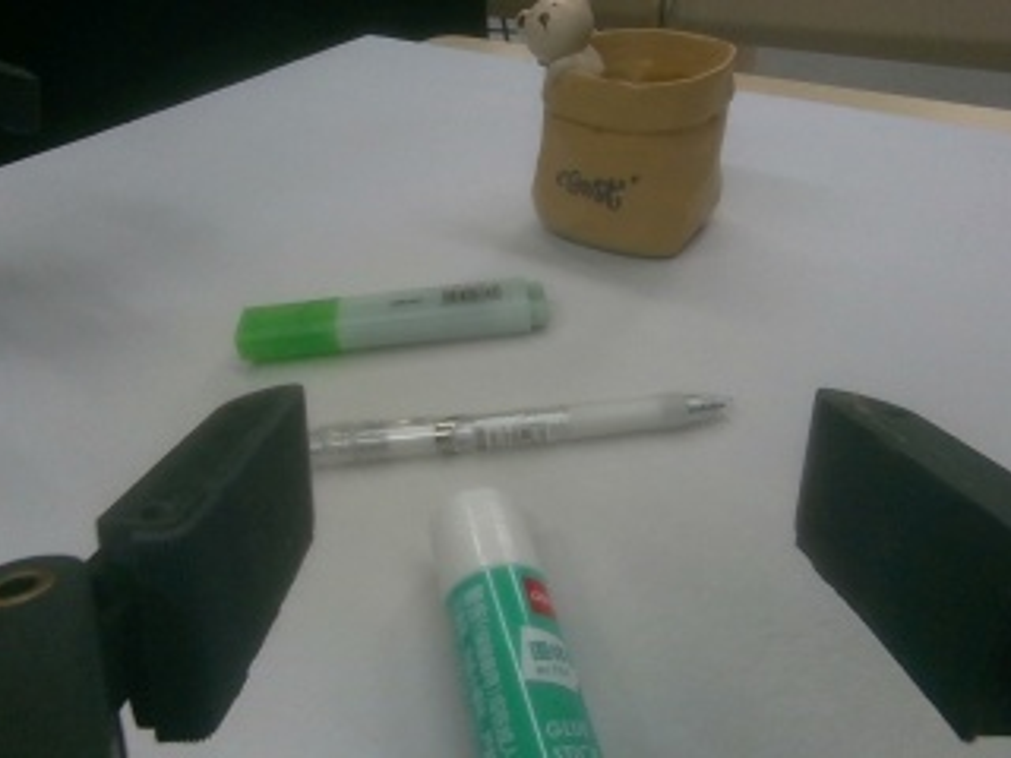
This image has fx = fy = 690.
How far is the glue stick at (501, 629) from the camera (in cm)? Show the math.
Actual span ≈ 2.2 cm
Edge pixels: (456, 640), (555, 618)
Span in pixels = sqrt((555 - 456)^2 + (640 - 618)^2) = 101 px
Distance from the camera = focal length * actual span / span in pixels = 690 * 2.2 / 101 = 15.0 cm
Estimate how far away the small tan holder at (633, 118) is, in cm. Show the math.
Actual span ≈ 7.3 cm
Edge pixels: (546, 129), (718, 151)
Span in pixels = sqrt((718 - 546)^2 + (151 - 129)^2) = 173 px
Distance from the camera = focal length * actual span / span in pixels = 690 * 7.3 / 173 = 29.1 cm
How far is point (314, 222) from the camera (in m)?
0.37
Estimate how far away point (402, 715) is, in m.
0.16
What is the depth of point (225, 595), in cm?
6.7
